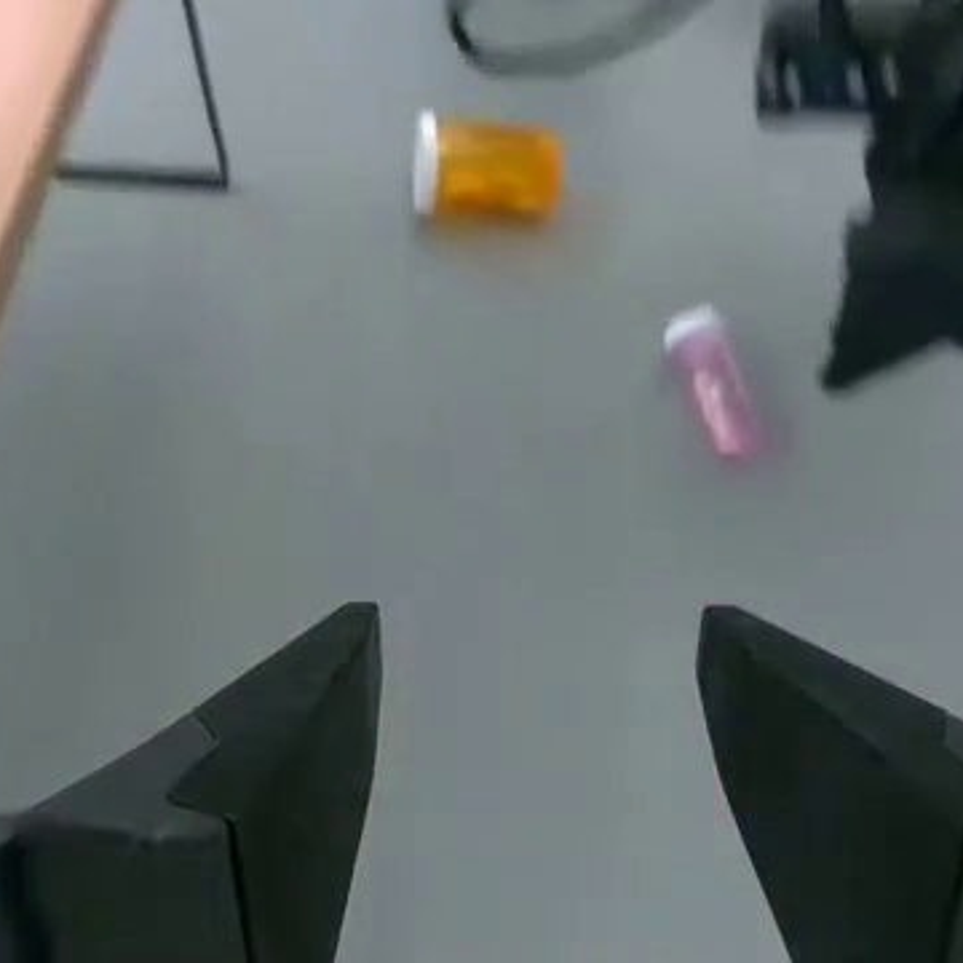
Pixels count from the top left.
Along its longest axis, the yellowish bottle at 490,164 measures 7.1 centimetres.
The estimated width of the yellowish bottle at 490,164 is 4.4 centimetres.
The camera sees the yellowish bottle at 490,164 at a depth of 41.2 centimetres.
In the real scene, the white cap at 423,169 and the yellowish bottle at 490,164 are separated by 3.2 centimetres, point to point.
